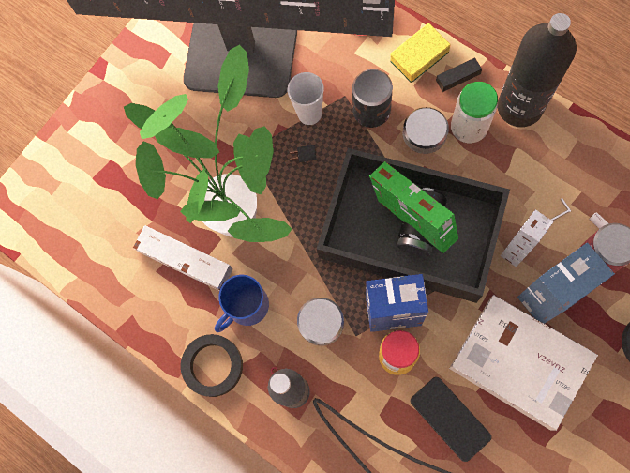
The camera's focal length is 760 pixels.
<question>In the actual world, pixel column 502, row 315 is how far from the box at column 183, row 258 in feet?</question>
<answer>1.9</answer>
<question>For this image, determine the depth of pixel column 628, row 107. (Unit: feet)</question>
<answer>7.1</answer>
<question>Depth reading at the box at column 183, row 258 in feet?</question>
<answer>4.6</answer>
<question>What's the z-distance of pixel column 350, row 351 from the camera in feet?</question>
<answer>4.6</answer>
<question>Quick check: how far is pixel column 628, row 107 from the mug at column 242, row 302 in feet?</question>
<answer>4.4</answer>
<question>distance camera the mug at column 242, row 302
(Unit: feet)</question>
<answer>4.7</answer>
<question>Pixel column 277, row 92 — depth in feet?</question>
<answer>5.0</answer>
